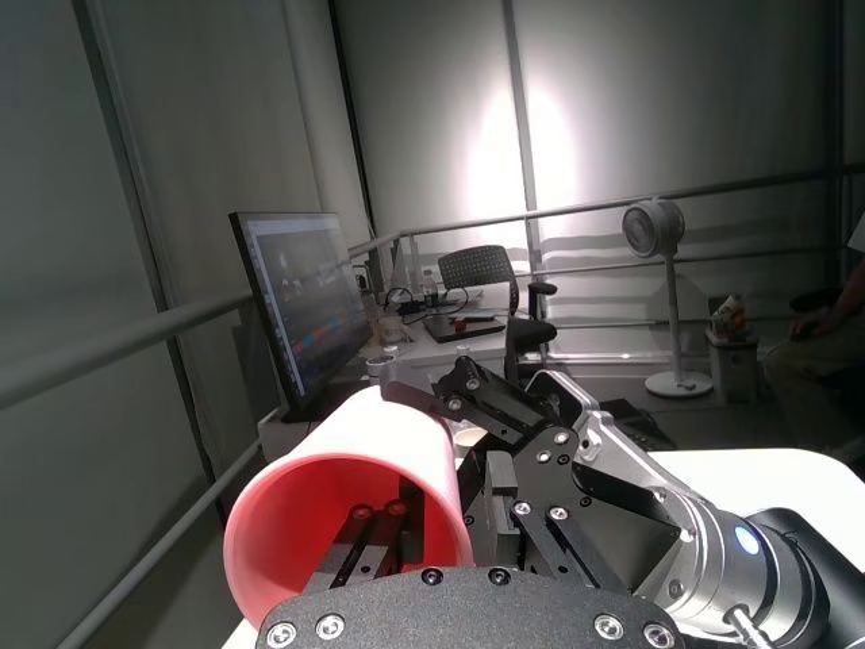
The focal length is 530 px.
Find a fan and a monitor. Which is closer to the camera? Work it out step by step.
Fan: at (653, 223), depth ≈ 233.8 cm
Monitor: at (295, 253), depth ≈ 109.0 cm
Comparison: 109.0 < 233.8
Closer: monitor
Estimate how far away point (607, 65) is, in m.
2.58
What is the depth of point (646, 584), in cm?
23.8
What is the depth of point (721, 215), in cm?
265.8
